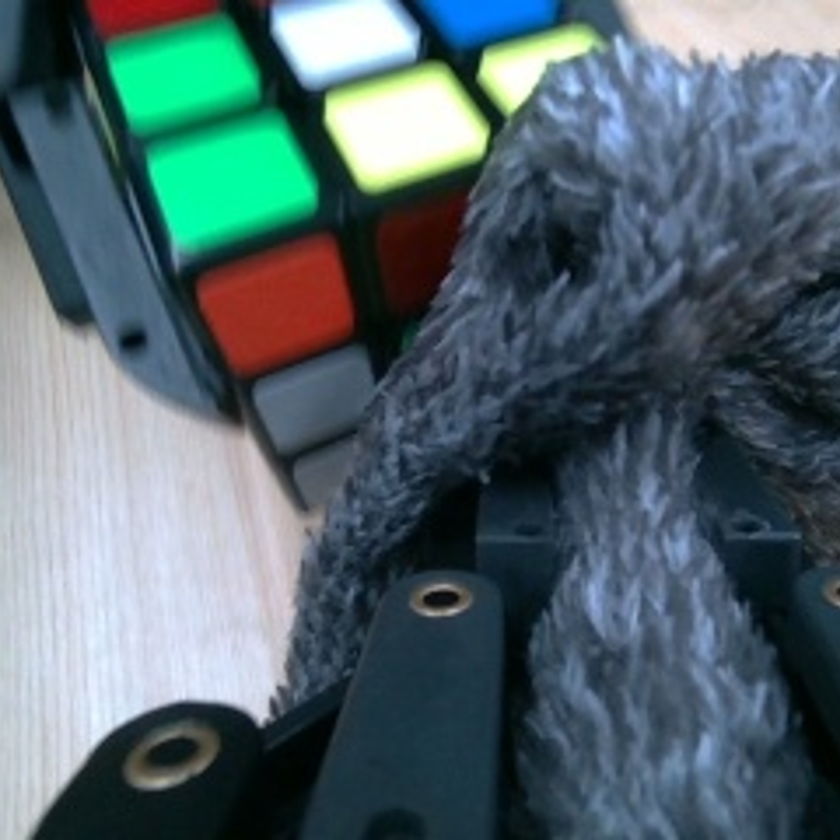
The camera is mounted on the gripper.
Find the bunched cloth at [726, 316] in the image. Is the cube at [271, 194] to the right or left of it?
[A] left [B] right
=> [A] left
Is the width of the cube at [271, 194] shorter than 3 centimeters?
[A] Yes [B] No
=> [A] Yes
